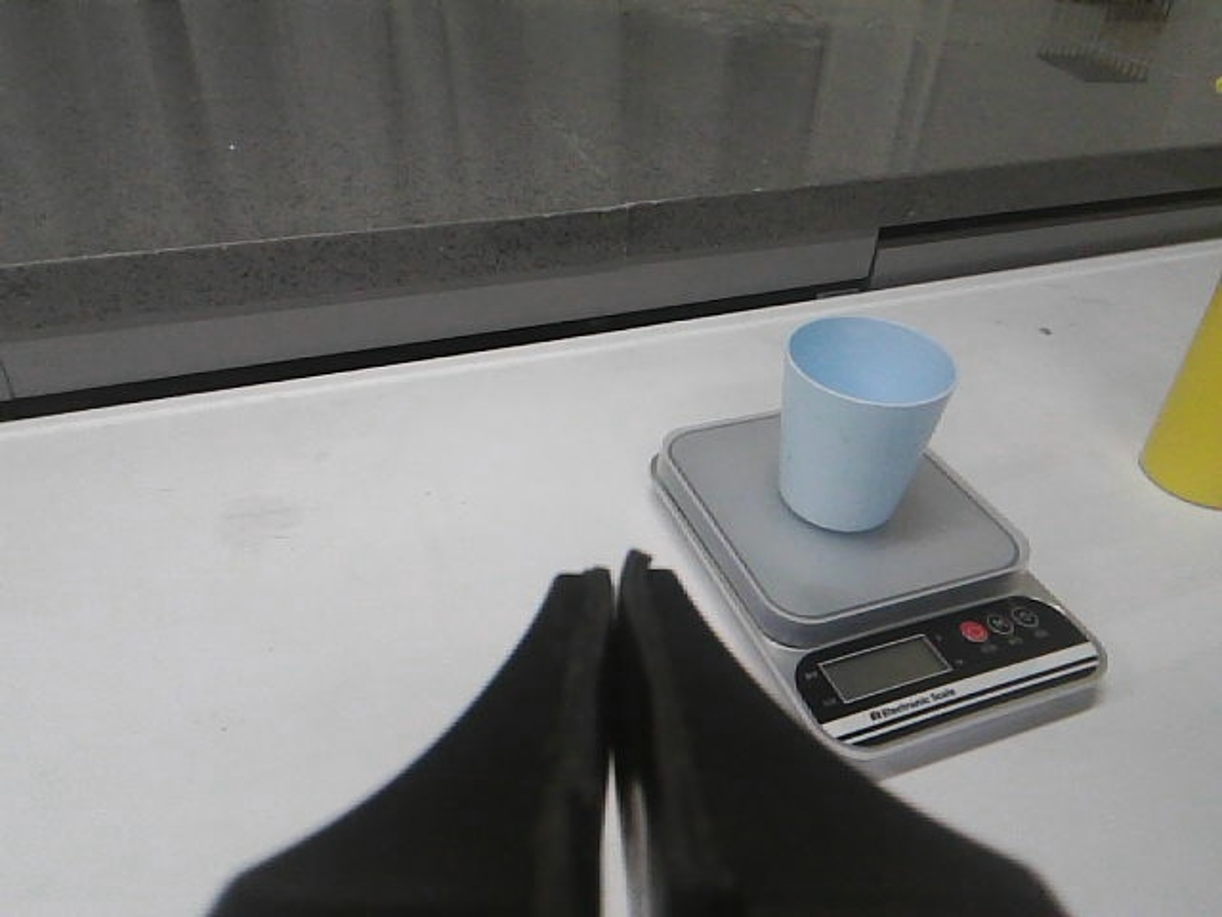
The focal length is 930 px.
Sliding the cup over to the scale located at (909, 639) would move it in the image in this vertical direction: down.
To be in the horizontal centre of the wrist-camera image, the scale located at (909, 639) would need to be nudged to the left.
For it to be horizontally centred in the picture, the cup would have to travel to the left.
